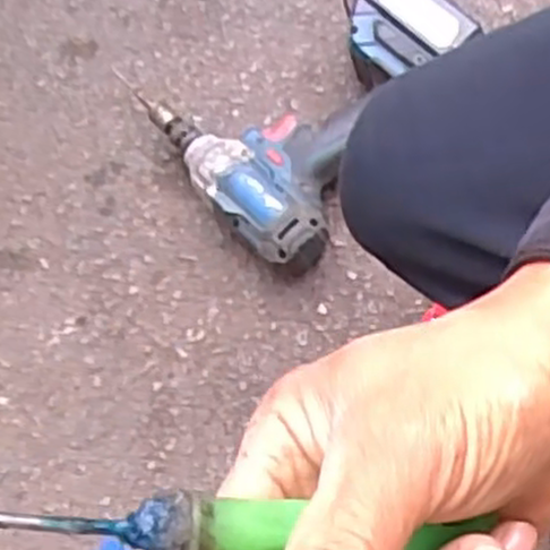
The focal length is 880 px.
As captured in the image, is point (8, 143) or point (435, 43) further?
point (8, 143)

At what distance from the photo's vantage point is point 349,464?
0.208 m

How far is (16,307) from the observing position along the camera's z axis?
0.744m

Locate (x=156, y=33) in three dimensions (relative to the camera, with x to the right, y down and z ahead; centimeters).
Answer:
(-9.8, -20.8, 79.6)

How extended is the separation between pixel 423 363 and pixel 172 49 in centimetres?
62.1

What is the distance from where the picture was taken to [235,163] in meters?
0.688

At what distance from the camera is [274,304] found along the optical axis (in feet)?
2.319

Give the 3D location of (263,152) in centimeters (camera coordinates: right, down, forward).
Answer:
(-0.7, -9.4, 69.4)

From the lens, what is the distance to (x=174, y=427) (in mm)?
693

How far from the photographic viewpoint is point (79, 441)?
2.310ft

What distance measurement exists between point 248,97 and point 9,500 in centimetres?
37.3

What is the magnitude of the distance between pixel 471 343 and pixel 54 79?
0.646m

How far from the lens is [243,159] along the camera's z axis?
689 millimetres

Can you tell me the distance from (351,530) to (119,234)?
57.2cm

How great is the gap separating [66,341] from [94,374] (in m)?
0.036

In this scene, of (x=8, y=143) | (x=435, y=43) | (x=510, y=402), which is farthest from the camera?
(x=8, y=143)

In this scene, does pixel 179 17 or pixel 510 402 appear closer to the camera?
pixel 510 402

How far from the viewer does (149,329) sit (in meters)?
0.720

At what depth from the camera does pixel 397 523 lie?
200 millimetres

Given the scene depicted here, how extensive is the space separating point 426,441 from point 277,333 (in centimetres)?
49.6

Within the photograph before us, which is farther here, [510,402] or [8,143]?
[8,143]

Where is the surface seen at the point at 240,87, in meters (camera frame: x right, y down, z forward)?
(-0.026, -0.158, 0.769)

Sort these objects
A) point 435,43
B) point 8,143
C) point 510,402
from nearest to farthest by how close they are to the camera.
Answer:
point 510,402
point 435,43
point 8,143
